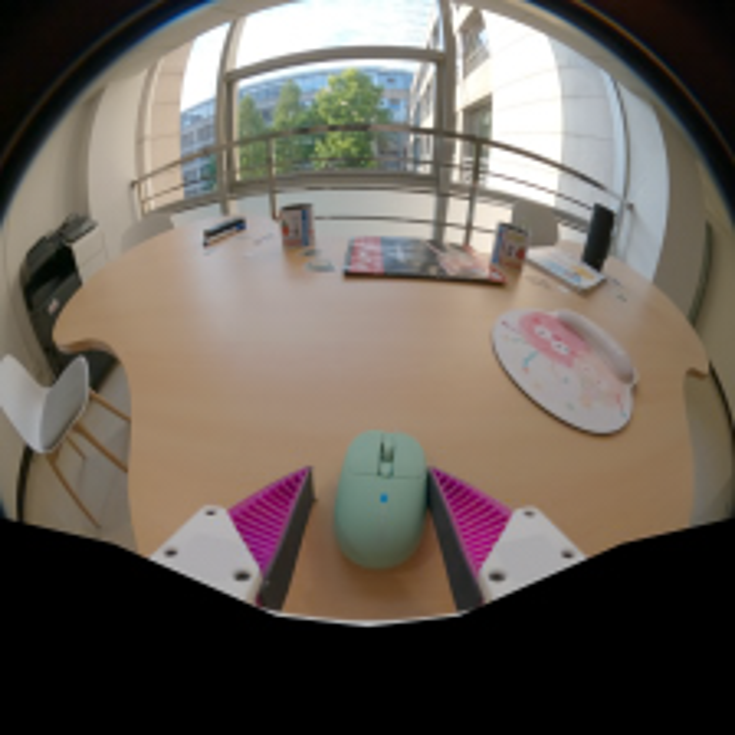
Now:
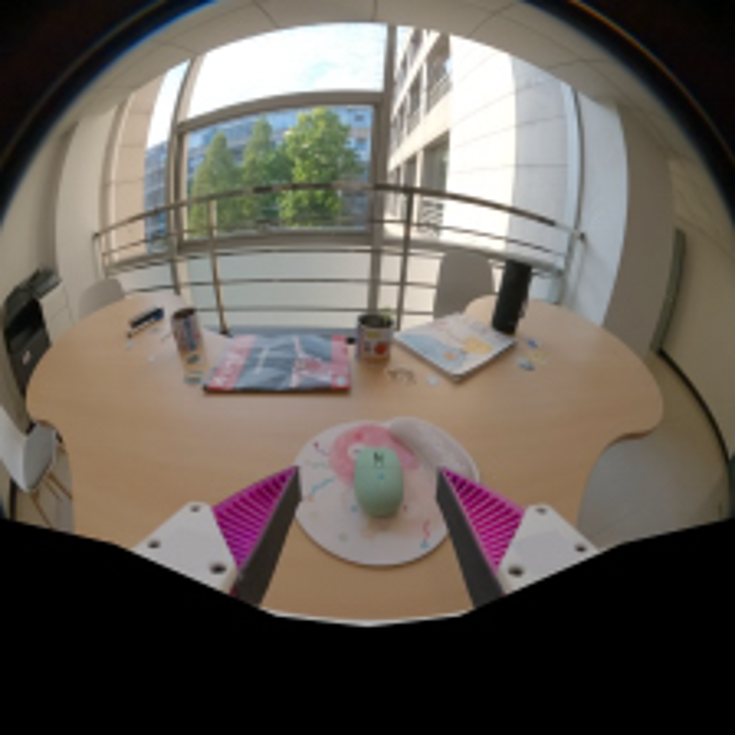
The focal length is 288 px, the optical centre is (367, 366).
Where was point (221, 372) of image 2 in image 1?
[358, 259]
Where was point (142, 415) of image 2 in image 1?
[258, 300]
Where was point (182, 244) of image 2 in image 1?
[233, 184]
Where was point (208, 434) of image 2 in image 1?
[372, 312]
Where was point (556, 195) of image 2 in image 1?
[604, 165]
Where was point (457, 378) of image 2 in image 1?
[581, 292]
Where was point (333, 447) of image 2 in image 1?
[519, 326]
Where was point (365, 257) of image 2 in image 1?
[431, 199]
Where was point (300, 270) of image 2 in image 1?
[364, 208]
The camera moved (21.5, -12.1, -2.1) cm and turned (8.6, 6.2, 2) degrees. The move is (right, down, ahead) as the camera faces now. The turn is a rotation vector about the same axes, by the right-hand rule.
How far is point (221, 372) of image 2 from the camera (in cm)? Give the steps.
Match in image 1: (358, 259)
Lens distortion: too large to triangulate
Estimated depth ≈ 51.6 cm
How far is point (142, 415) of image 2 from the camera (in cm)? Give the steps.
Match in image 1: (258, 300)
Lens distortion: too large to triangulate
Estimated depth ≈ 40.2 cm
